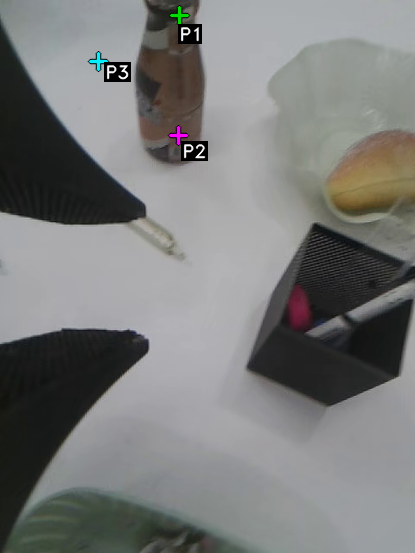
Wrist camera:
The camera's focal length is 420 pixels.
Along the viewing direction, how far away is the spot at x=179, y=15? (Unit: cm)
27.1 cm
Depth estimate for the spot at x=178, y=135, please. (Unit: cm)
35.2 cm
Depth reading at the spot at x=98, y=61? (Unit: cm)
43.1 cm
